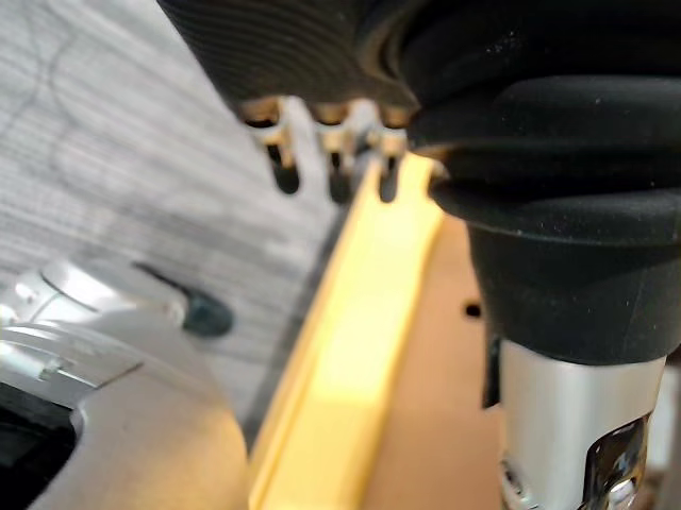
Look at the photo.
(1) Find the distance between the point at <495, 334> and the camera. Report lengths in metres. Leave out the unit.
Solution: 0.076
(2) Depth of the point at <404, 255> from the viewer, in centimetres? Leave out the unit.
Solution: 54.6
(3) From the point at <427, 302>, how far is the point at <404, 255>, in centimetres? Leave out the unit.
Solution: 8.6
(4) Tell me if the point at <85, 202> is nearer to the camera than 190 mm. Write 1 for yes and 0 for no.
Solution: 0
